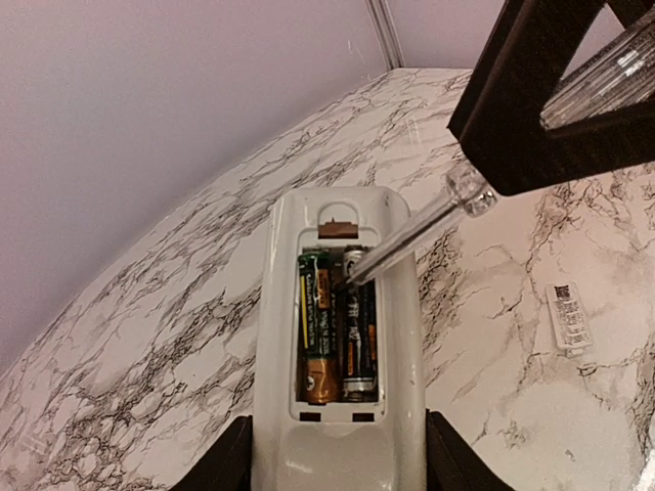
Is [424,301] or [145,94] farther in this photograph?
[145,94]

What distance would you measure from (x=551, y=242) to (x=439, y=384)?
0.472 feet

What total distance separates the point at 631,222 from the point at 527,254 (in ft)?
0.348

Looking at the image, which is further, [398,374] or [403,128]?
[403,128]

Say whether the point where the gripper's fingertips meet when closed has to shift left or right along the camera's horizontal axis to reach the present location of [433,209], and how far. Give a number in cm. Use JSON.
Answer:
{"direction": "right", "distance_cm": 2.2}

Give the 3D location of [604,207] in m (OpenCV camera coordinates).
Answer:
(0.236, -0.040, 0.236)

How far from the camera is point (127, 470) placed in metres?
0.210

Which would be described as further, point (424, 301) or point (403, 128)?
point (403, 128)

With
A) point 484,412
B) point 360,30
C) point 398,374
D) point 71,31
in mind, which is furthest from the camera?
point 360,30

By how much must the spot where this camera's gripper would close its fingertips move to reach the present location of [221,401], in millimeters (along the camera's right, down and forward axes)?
(-87, 60, 145)

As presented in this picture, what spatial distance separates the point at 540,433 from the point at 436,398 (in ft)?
0.219

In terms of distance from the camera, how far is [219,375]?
0.257 metres

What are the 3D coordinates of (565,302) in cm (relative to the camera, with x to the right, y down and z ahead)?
(15.5, 3.3, 19.4)

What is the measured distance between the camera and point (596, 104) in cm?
4.9

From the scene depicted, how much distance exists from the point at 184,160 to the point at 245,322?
389 millimetres

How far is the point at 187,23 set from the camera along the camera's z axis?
0.460m

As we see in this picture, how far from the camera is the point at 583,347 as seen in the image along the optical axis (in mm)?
164

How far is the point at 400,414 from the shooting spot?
0.081m

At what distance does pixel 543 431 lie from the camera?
0.148m

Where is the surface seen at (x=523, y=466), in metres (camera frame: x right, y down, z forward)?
(0.100, 0.113, 0.139)

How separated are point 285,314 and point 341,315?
0.052ft

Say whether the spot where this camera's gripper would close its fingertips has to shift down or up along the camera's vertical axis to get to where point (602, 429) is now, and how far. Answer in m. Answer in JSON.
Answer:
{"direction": "down", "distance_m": 0.043}

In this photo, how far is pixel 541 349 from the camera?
0.182m

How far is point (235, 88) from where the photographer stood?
56.1 cm

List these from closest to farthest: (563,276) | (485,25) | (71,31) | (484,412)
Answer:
1. (484,412)
2. (563,276)
3. (71,31)
4. (485,25)

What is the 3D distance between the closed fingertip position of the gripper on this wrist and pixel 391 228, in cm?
6.4

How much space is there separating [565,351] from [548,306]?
0.119 feet
